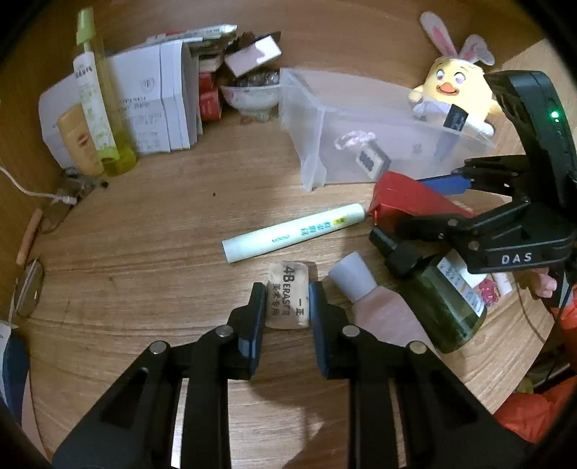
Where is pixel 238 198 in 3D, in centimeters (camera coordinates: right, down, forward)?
(-4.3, -3.0, 18.5)

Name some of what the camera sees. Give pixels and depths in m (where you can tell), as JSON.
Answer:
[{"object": "yellow spray bottle", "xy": [97, 108]}, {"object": "pale green tube", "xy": [292, 233], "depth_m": 0.147}, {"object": "cream eraser", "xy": [289, 307], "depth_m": 0.117}, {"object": "clear plastic bin", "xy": [343, 119]}, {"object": "red box", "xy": [400, 197], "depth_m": 0.157}, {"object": "dark green bottle", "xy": [454, 310], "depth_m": 0.091}]

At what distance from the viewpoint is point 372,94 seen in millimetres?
267

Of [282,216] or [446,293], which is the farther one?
[282,216]

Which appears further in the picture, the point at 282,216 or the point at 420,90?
the point at 420,90

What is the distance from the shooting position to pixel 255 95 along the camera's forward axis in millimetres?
250

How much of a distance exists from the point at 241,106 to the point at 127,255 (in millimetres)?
241

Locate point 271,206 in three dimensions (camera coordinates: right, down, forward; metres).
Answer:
(-0.014, -0.021, 0.180)

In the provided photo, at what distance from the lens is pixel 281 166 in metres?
0.217

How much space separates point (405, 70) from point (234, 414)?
1.855 feet

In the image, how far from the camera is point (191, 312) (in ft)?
0.399

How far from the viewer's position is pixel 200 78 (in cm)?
21.1

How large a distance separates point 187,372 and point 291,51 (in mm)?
421

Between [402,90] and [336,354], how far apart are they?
36.9 cm

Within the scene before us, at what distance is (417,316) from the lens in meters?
0.110

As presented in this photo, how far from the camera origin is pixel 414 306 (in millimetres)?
112

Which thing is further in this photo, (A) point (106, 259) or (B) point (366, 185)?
(B) point (366, 185)

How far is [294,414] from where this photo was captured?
0.088m
